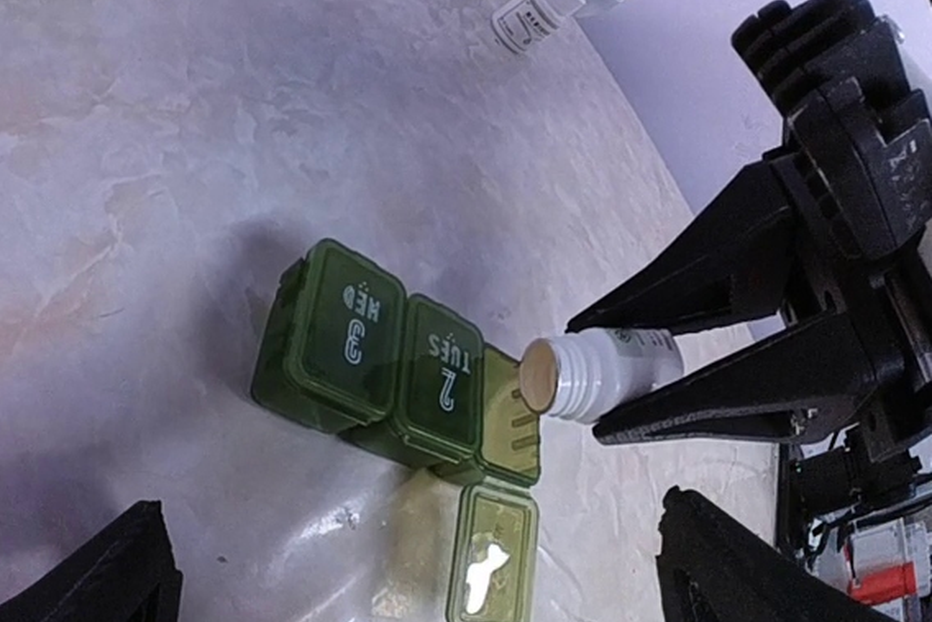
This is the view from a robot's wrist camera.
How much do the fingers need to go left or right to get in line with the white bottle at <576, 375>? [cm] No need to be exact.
right by 4 centimetres
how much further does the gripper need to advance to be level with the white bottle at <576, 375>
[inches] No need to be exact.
approximately 2 inches
